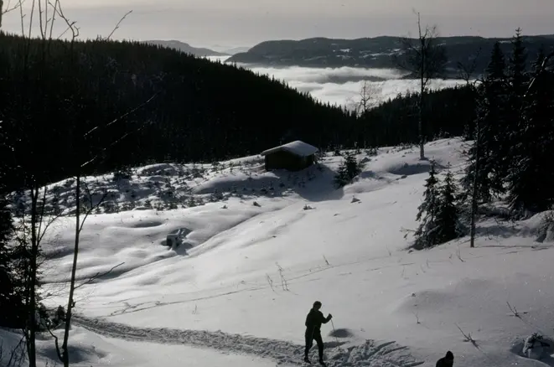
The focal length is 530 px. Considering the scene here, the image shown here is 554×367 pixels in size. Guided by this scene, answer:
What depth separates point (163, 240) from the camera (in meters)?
30.5

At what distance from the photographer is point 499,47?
3564cm

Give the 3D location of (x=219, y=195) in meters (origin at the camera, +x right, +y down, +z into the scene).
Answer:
(-4.69, 1.03, 42.62)

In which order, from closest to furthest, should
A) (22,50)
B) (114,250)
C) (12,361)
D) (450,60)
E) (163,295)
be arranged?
1. (22,50)
2. (12,361)
3. (163,295)
4. (114,250)
5. (450,60)

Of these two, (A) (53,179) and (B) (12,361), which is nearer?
(A) (53,179)

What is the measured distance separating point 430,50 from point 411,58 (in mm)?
1814

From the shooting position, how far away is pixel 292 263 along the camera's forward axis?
23.4 meters

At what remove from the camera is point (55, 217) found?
5585 mm

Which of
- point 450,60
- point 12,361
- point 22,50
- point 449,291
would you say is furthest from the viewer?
point 450,60

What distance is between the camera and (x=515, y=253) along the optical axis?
16.8m

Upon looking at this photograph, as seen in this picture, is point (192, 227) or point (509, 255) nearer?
point (509, 255)

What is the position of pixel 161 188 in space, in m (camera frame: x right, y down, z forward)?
(-9.78, 0.44, 44.45)

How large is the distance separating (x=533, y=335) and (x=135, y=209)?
31.4 metres

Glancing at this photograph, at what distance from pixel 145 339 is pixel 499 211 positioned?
17.4 m

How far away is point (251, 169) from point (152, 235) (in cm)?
1942

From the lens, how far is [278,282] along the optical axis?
19.9m

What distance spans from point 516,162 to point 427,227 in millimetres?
5285

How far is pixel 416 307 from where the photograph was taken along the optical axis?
14160 mm

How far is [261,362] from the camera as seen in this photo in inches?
478

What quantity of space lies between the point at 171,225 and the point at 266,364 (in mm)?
21433

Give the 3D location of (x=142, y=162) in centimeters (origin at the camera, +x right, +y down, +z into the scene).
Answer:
(-1962, -288, 7654)

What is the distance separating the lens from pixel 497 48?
116ft

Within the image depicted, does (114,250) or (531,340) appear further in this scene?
(114,250)
